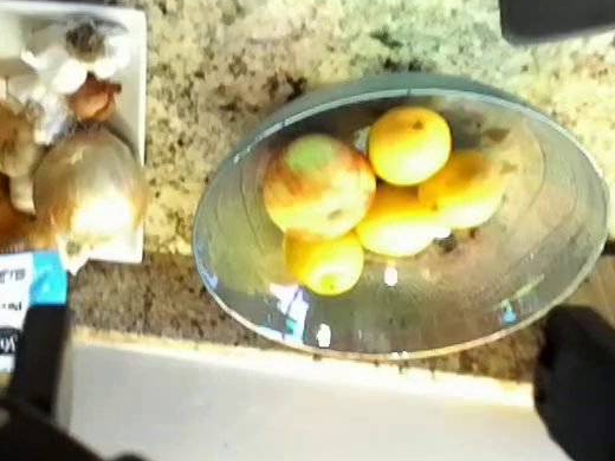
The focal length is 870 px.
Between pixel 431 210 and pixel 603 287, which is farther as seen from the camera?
pixel 603 287

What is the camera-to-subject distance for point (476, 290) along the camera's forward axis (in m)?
0.761

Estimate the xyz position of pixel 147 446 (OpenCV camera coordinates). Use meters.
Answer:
(-0.133, 0.180, 0.706)

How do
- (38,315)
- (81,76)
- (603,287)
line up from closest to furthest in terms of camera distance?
(38,315) < (81,76) < (603,287)

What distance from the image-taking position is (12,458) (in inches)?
3.99

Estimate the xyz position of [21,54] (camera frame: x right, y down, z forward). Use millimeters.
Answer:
(-205, -128, 607)

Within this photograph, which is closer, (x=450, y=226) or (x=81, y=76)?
(x=81, y=76)

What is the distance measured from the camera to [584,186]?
64.8cm

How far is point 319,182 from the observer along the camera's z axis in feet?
2.123

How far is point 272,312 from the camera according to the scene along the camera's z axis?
0.714 meters

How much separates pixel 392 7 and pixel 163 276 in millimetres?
312

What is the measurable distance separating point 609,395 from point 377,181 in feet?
1.828

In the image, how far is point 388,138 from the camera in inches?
25.75

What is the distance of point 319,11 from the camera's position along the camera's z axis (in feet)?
2.062

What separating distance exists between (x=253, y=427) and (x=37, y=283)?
0.222 metres

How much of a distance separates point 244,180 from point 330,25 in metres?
0.130

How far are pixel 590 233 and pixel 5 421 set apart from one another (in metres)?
0.609

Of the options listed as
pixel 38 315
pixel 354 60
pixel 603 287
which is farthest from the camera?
pixel 603 287

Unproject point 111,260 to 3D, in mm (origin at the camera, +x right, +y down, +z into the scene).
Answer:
(-179, 27, 781)

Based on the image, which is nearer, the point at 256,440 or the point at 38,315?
the point at 38,315

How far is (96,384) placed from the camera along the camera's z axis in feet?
2.397

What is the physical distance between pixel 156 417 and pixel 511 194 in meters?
0.342

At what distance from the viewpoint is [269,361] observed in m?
0.772
